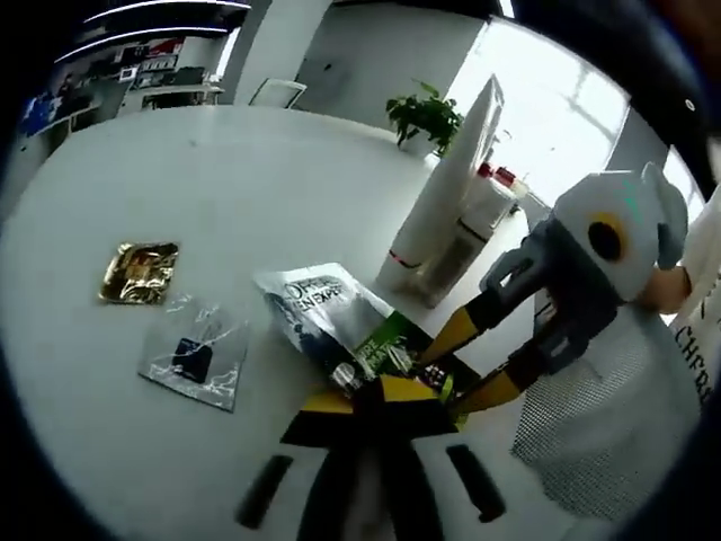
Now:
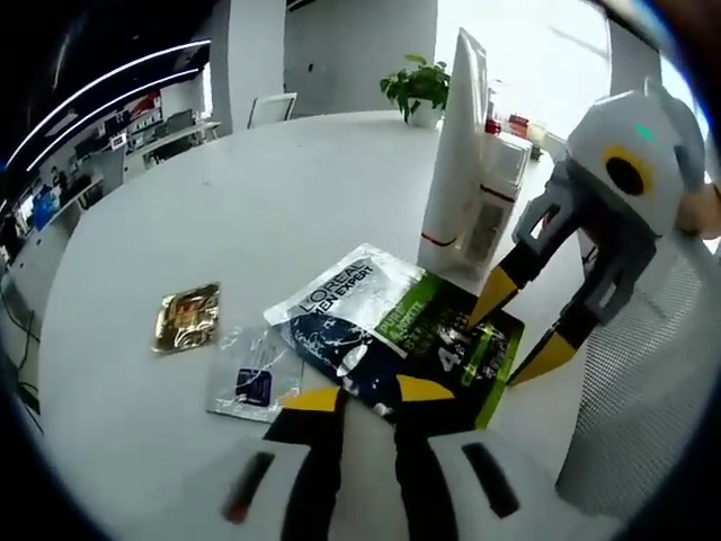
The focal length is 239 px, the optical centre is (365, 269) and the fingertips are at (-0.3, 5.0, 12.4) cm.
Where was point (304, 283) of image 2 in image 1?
[266, 271]
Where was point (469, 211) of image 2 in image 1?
[441, 241]
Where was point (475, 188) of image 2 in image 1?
[453, 222]
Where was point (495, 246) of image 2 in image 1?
[457, 278]
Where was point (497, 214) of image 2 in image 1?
[467, 250]
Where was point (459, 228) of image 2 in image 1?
[427, 254]
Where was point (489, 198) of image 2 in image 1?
[463, 234]
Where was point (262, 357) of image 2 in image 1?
[206, 332]
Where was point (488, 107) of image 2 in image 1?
[488, 152]
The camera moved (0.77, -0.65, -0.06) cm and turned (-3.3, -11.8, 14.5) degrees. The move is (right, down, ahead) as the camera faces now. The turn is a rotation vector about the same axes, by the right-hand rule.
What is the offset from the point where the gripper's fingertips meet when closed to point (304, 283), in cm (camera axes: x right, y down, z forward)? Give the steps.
In image 1: (266, 271)
Lens distortion: too large to triangulate
Estimated depth ≈ 18.3 cm
Right of the camera = (x − centre x) × depth / focal length = (304 − 365) × 18.3 / 239 = -4.7 cm
Down from the camera = (y − centre y) × depth / focal length = (283 − 269) × 18.3 / 239 = 1.1 cm
From the fingertips = (right, down, depth) − fingertips = (-4.7, 1.1, 18.3) − (-0.3, 5.0, 12.4) = (-4.4, -3.9, 5.9) cm
Between the fingers? no
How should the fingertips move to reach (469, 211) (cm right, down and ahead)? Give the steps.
In image 1: (441, 241)
Lens distortion: too large to triangulate
Estimated depth ≈ 15.9 cm
Right of the camera ≈ 7.6 cm
Down from the camera ≈ -4.3 cm
From the fingertips = (right, down, depth) − fingertips = (7.6, -4.3, 15.9) − (-0.3, 5.0, 12.4) = (7.9, -9.3, 3.5) cm
Between the fingers? no
